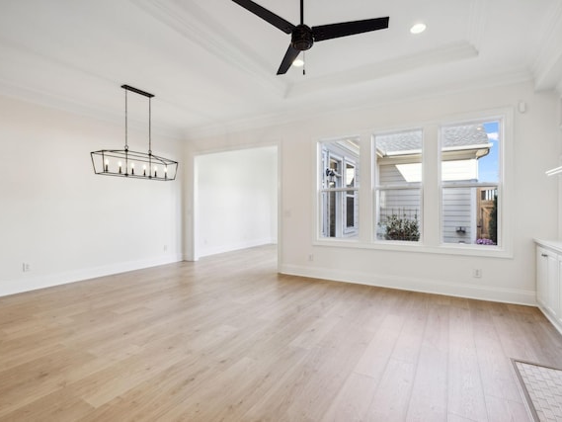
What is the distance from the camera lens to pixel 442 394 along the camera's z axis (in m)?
1.89

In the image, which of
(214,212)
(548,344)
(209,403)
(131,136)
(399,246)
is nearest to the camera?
(209,403)

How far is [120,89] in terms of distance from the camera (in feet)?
14.3

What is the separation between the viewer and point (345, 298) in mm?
3903

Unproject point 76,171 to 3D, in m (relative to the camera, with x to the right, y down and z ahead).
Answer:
(-3.48, -0.68, 5.01)

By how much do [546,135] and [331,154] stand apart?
2.99m

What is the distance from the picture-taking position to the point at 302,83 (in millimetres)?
4368

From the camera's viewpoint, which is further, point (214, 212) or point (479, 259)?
point (214, 212)

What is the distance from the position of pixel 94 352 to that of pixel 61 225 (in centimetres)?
315

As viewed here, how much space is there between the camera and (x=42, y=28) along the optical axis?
2.88 meters

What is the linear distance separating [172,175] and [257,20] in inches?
182

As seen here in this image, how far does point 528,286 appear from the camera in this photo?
3522mm

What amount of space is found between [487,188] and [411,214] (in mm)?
1053

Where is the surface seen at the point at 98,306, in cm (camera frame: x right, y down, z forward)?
(-230, 121, 370)

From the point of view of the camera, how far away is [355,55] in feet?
11.6

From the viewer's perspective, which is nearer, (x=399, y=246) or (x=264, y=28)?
(x=264, y=28)

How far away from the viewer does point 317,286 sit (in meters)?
4.55

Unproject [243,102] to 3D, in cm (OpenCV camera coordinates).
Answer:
(-62, -181, 482)

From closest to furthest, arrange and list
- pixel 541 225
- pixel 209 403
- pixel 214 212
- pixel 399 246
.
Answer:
1. pixel 209 403
2. pixel 541 225
3. pixel 399 246
4. pixel 214 212

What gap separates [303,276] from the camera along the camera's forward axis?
514 centimetres

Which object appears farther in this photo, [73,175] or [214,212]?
[214,212]

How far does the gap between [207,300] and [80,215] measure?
2949 millimetres

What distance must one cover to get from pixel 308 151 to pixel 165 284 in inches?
129
